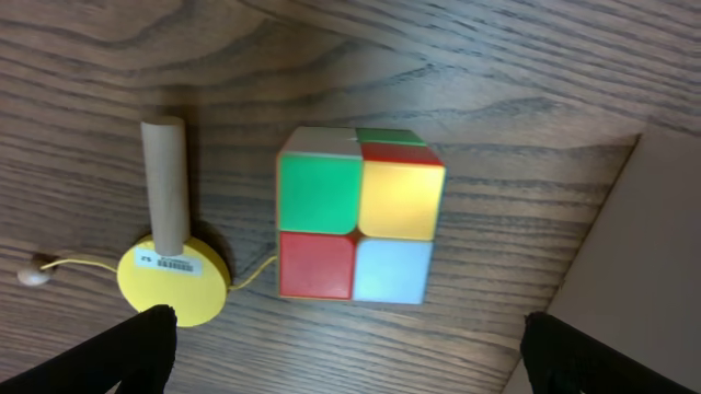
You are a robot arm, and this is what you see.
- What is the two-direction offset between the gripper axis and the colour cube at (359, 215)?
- Right 0.003 meters, up 0.020 meters.
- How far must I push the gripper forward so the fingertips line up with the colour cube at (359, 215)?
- Approx. 0.024 meters.
